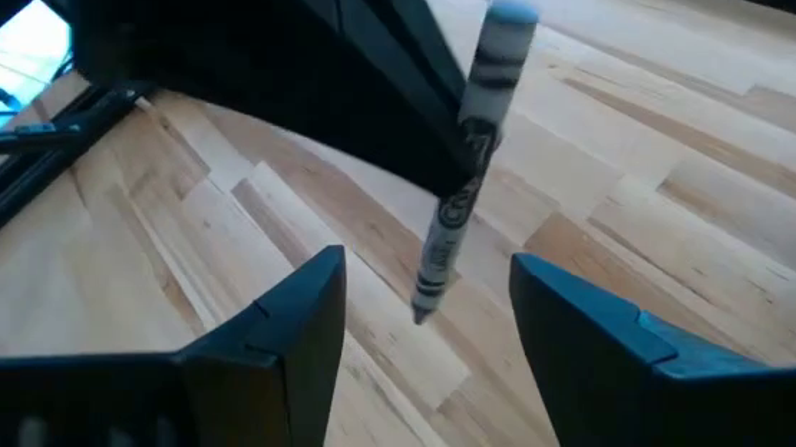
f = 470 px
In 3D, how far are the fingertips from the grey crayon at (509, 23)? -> 58 mm
